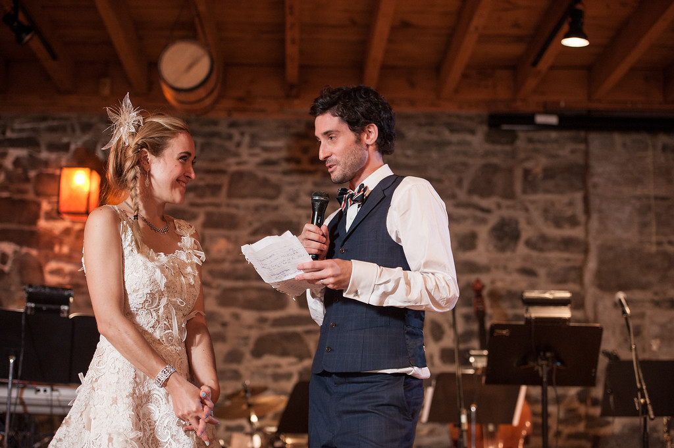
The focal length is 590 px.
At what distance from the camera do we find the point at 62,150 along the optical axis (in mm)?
5082

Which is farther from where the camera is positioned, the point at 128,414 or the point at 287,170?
the point at 287,170

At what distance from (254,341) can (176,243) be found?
2.89 metres

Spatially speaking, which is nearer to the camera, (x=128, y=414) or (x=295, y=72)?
(x=128, y=414)

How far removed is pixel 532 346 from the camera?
338cm

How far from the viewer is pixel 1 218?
5.00m

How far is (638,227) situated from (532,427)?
1.95 m

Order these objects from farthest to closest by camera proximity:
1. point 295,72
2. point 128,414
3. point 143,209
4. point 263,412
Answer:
point 295,72 → point 263,412 → point 143,209 → point 128,414

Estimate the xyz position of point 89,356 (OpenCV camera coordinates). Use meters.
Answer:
(-1.34, 0.72, 3.18)

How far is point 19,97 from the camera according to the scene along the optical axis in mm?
5094

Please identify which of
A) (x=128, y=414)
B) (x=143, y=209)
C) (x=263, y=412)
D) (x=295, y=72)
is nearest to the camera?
(x=128, y=414)

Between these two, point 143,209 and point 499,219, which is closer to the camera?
point 143,209

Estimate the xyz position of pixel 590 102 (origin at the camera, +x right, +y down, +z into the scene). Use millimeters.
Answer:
(2239, -1071, 5184)

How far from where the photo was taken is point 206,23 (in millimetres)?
4422

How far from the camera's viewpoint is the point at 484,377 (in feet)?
12.9

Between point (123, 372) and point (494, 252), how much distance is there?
3838 millimetres

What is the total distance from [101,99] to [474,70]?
10.7 ft

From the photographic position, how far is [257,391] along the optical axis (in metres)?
4.04

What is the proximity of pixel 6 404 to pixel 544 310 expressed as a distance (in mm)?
3179

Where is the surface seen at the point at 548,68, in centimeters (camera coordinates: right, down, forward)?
(183, -135, 507)

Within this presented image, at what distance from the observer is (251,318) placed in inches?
194

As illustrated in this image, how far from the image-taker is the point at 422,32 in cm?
476

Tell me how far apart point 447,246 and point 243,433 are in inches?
118
